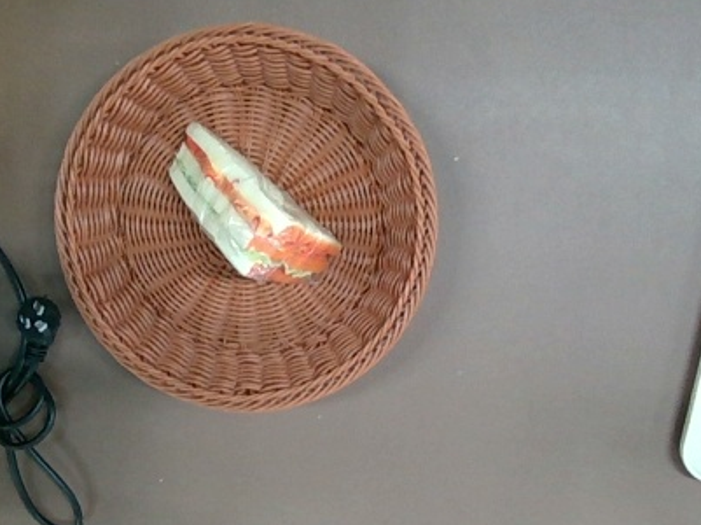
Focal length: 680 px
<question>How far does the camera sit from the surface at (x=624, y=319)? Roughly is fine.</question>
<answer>23 in</answer>
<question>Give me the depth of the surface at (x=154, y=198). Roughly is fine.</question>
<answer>22 in</answer>
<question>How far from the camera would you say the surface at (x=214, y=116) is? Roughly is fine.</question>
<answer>21 in</answer>
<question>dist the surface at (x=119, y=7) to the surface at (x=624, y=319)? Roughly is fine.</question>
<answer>19 in</answer>
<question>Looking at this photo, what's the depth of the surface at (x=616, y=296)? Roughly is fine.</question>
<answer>23 in</answer>
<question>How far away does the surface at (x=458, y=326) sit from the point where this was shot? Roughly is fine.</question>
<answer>23 in</answer>
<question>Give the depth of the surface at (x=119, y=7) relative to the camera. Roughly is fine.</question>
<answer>21 in</answer>
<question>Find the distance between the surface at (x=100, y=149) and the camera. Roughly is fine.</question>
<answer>20 in</answer>
